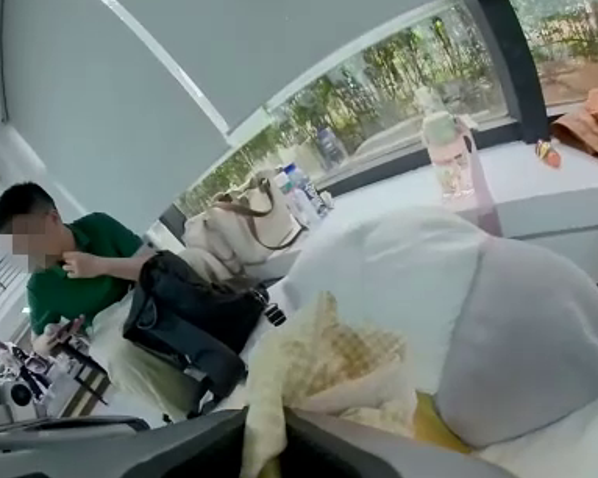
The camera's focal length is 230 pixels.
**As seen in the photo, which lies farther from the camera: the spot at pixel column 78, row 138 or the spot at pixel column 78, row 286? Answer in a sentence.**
The spot at pixel column 78, row 138 is the more distant one.

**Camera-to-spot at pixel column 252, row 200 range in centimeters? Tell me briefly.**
83.4cm or so.

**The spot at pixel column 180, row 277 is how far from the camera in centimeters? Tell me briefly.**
About 49.7cm from the camera.

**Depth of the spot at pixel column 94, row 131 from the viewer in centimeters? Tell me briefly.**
Approximately 99.0cm.

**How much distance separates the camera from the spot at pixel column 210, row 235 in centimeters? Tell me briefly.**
About 83.5cm from the camera.

